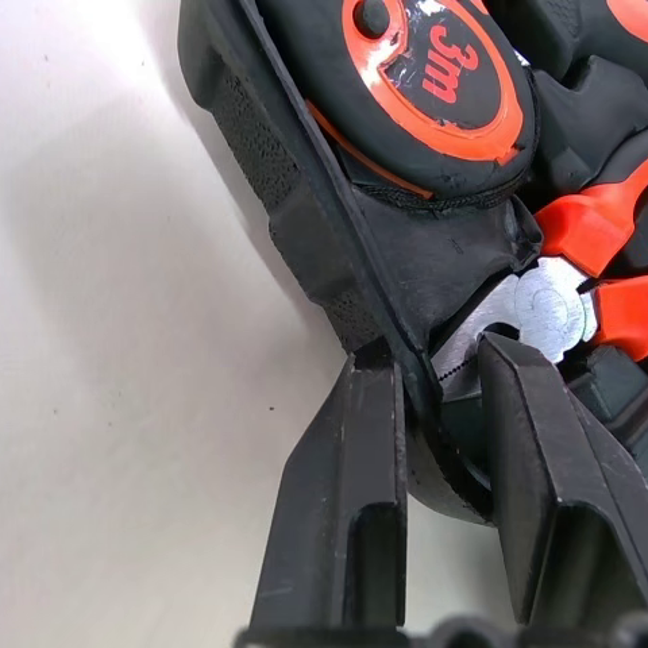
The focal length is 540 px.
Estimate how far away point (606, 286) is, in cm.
12.2
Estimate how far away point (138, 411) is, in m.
0.094
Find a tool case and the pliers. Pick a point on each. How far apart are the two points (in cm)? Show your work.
Tool case: at (397, 257), depth ≈ 10.1 cm
Pliers: at (550, 304), depth ≈ 11.7 cm
Offset across the image ≈ 3.5 cm
Depth offset = 11.7 - 10.1 = 1.6 cm
Straight-line distance = √(offset across the image² + depth offset²) = √(3.5² + 1.6²) = 3.8 cm
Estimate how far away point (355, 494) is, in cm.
6.2
